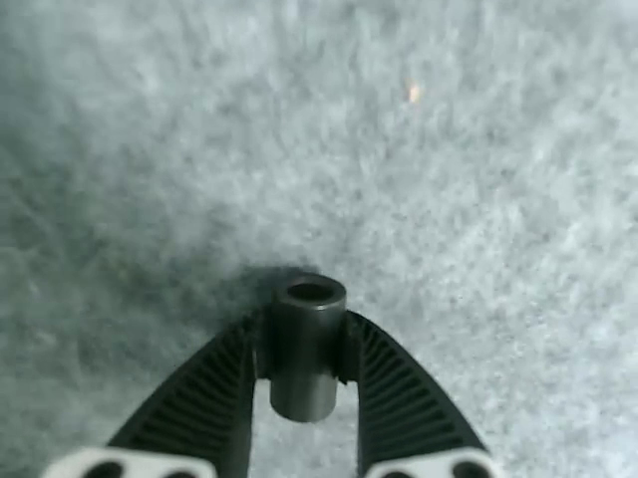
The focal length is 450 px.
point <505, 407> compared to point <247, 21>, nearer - Point <247, 21>.
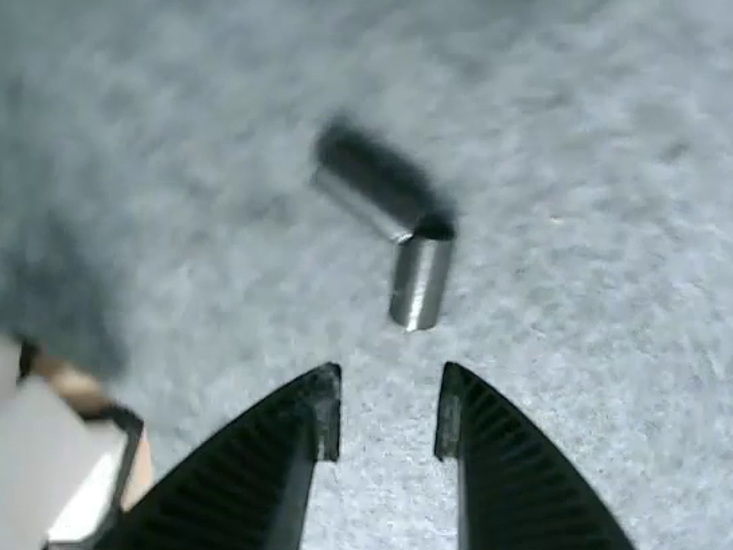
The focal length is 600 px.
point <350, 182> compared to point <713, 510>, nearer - Point <350, 182>.
